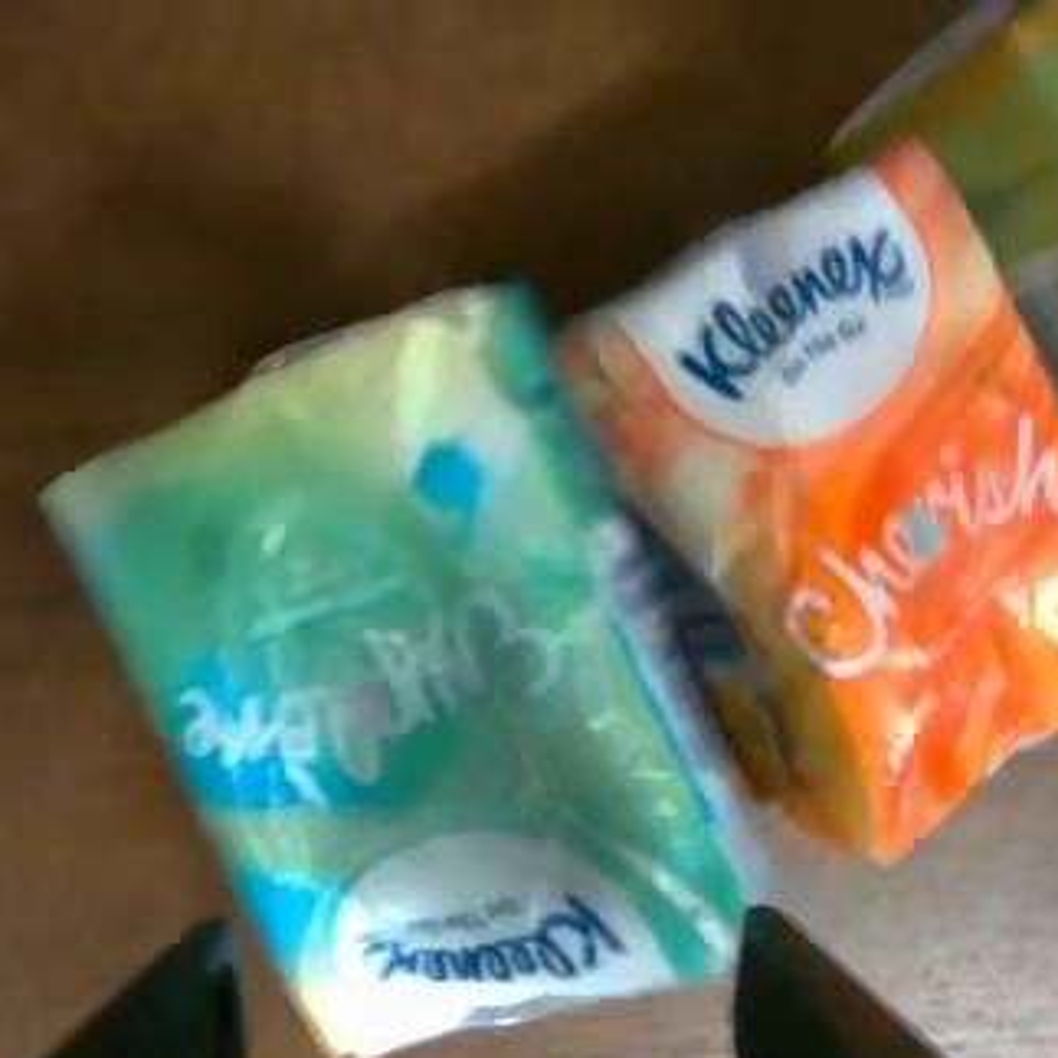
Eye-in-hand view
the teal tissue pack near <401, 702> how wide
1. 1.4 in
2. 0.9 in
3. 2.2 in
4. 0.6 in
3. 2.2 in
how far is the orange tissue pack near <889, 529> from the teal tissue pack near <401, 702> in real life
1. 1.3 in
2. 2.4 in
2. 2.4 in
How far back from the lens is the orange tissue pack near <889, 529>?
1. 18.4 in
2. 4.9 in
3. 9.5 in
2. 4.9 in
